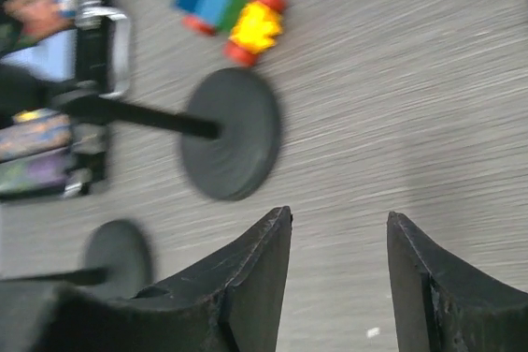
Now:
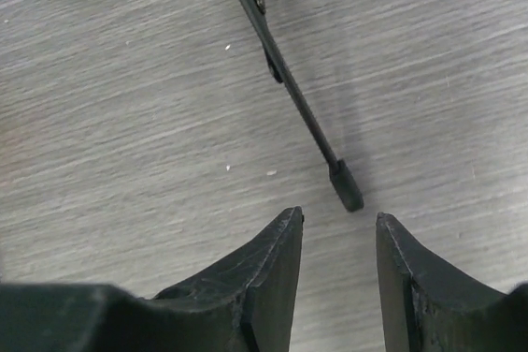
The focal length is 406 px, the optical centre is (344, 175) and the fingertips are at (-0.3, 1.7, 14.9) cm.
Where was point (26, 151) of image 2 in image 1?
[310, 37]
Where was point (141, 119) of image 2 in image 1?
[388, 7]
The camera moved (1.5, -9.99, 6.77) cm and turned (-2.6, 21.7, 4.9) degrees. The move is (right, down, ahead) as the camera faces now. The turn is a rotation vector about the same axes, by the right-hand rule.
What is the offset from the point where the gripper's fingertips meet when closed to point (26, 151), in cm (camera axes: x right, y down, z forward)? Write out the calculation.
Match in image 1: (310, 37)
Lens distortion: small
Without the rotation = (310, 37) rotated by (2.6, -21.7, -4.9) degrees = (125, 9)
Parallax in y = 9 - 151 = -142 px
Pixels from centre = 9 - 175 = -166 px
Depth = (focal length * move down - pixels from centre * move ahead) / parallax = (406 * (-9.99) - (-166) * 6.77) / (-142) = (-4055.94 - (-1123.82)) / (-142) = -2932.12 / (-142) = 20.6 cm
Right of the camera ~ -16.3 cm
Down from the camera ~ -1.3 cm
Offset = (right, down, depth) - fingertips = (-16.3, -1.3, 20.6) - (-0.3, 1.7, 14.9) = (-16.0, -3.0, 5.7) cm
Between the fingers? no
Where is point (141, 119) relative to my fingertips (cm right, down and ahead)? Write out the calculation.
Match in image 1: (388, 7)
Lens distortion: small
Without the rotation = (388, 7) rotated by (2.6, -21.7, -4.9) degrees = (214, -19)
Parallax in y = -19 - 119 = -138 px
Pixels from centre = -19 - 175 = -194 px
Depth = (focal length * move down - pixels from centre * move ahead) / parallax = (406 * (-9.99) - (-194) * 6.77) / (-138) = (-4055.94 - (-1313.38)) / (-138) = -2742.56 / (-138) = 19.9 cm
Right of the camera = (x - centre x) * depth / focal length = (141 - 344) * 19.9 / 406 = -9.9 cm
Down from the camera = (y - centre y) * depth / focal length = (119 - 175) * 19.9 / 406 = -2.7 cm
Offset = (right, down, depth) - fingertips = (-9.9, -2.7, 19.9) - (-0.3, 1.7, 14.9) = (-9.6, -4.4, 5.0) cm
Between the fingers? no
